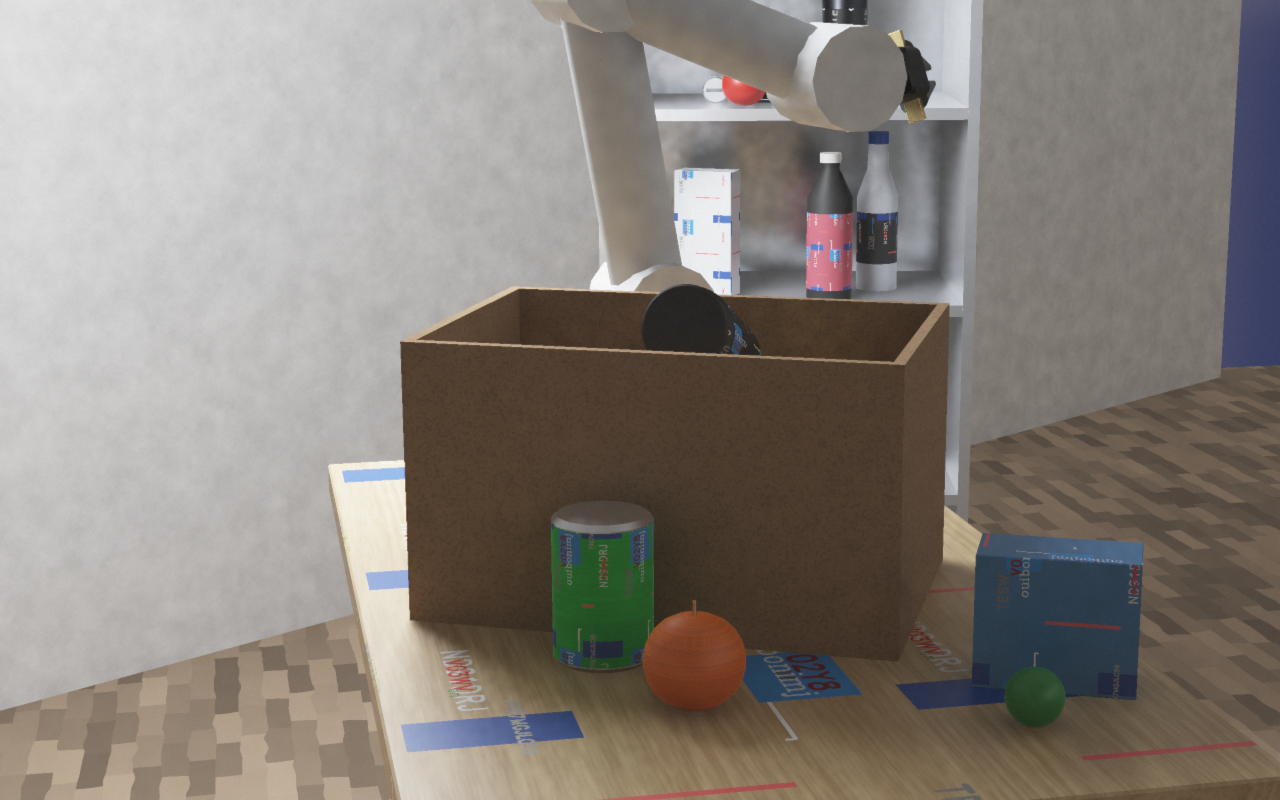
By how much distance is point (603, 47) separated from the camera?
1.86m

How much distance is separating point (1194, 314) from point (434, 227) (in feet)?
9.78

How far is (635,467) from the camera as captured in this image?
1.49 meters

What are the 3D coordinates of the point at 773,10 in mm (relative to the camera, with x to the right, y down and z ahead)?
(122, -355, 1843)

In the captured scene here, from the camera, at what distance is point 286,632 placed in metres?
4.08

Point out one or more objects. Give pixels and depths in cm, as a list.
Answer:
- ball [1035, 696]: 132.3 cm
- box [1058, 612]: 138.9 cm

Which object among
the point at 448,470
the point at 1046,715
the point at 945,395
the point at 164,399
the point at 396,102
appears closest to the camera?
the point at 1046,715

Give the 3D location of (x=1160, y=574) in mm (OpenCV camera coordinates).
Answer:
(1136, 381, 4409)

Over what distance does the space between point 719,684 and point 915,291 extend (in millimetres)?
1694

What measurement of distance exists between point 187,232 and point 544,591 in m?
2.42

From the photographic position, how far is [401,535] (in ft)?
5.89

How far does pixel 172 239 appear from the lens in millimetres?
3760

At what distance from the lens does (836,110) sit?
1804 millimetres

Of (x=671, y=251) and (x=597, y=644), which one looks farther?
(x=671, y=251)

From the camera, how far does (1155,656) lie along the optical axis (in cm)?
390.1

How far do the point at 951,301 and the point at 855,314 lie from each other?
1.24 metres

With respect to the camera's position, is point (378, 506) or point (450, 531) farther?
point (378, 506)

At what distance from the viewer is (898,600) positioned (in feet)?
4.78
